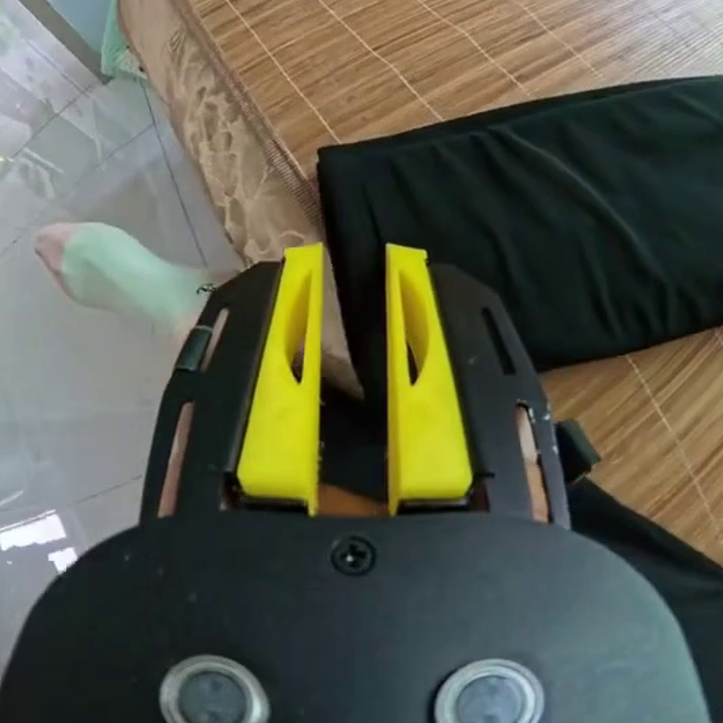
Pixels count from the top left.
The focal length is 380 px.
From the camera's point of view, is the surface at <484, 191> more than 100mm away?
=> yes
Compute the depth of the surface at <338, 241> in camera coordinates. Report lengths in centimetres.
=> 23.5cm
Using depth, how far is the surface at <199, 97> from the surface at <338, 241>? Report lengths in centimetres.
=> 23.2cm
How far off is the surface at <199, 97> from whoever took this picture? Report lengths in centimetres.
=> 28.9cm
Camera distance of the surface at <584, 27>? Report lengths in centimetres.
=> 22.4cm
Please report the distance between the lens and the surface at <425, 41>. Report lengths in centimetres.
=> 24.2cm
